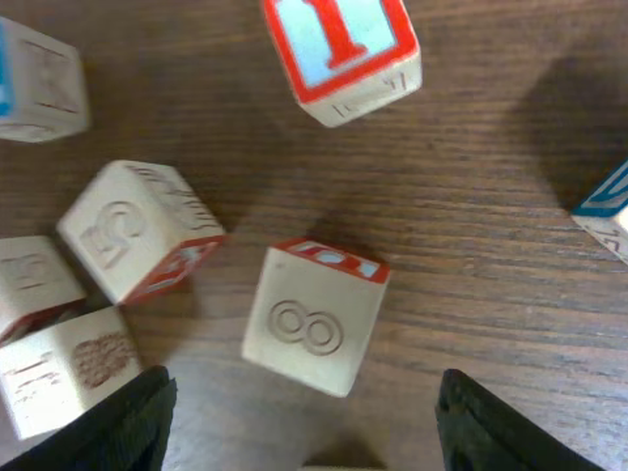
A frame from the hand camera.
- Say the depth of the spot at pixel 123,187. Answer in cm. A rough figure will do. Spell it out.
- Twelve centimetres
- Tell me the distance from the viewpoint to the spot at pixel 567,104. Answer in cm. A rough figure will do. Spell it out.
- Twelve centimetres
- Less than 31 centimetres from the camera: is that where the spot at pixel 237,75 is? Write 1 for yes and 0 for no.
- 1
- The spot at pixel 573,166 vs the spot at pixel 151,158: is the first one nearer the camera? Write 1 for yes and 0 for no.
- 1
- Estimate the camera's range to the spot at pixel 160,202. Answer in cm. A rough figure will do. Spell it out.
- Twelve centimetres
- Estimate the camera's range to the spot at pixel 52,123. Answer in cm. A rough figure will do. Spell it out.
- Fifteen centimetres
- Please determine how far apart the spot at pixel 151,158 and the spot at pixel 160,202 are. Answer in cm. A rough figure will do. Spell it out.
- Four centimetres
